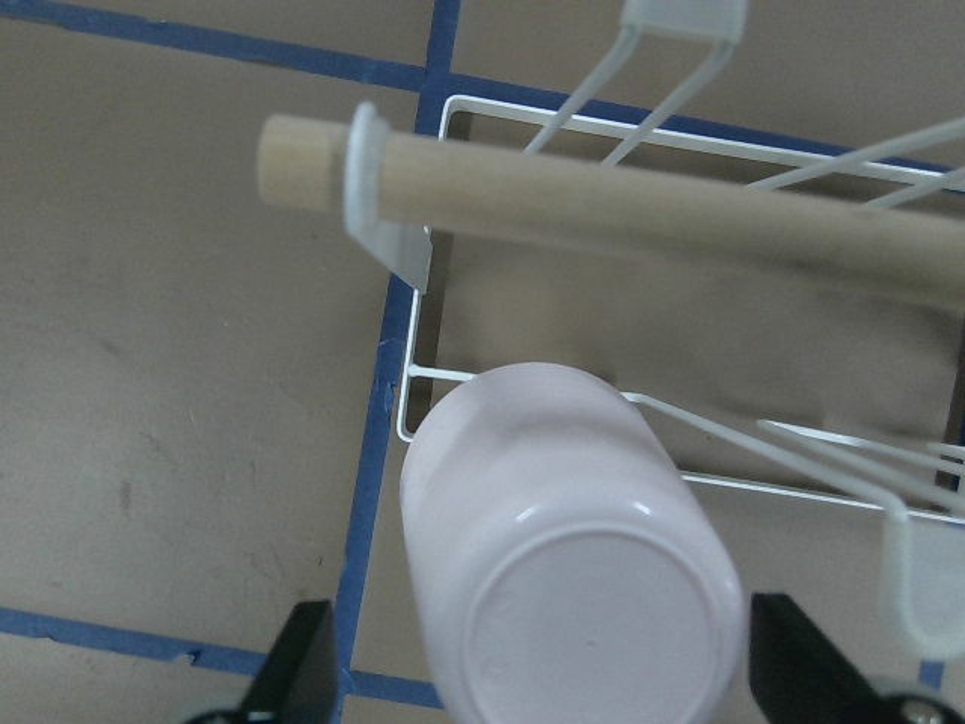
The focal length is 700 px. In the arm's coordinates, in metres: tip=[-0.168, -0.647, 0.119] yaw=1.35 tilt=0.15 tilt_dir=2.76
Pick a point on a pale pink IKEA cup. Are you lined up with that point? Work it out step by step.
Pale pink IKEA cup: pixel (581, 602)
Spot straight below the gripper: (537, 614)
Gap right in the image ≈ 0.004 m
Gap up in the image ≈ 0.015 m
Image right, in the arm's axes = (cos(yaw), sin(yaw)) = (cos(1.35), sin(1.35)) = (0.219, 0.976)
Image up, in the arm's axes = (-sin(yaw), cos(yaw)) = (-0.976, 0.219)
Move = gap right × image right + gap up × image up = 0.004 × (0.219, 0.976) + 0.015 × (-0.976, 0.219) = (-0.014, 0.007) m
Goal = tip + move = (-0.168, -0.647) + (-0.014, 0.007) = (-0.182, -0.640) m
Length of the move = √((-0.014)² + 0.007²) = 0.016 m
Lined up (within 0.02 m)? 0.016 < 0.02, so yes
